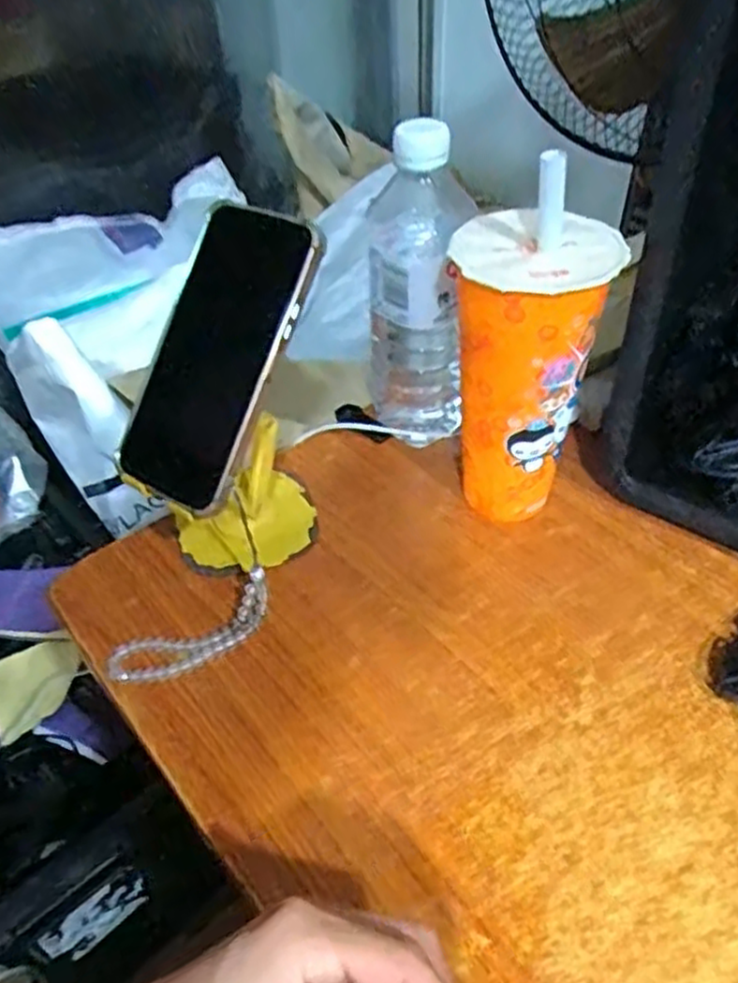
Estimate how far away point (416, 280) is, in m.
0.46
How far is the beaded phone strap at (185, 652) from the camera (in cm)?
41.5
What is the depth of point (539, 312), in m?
0.40
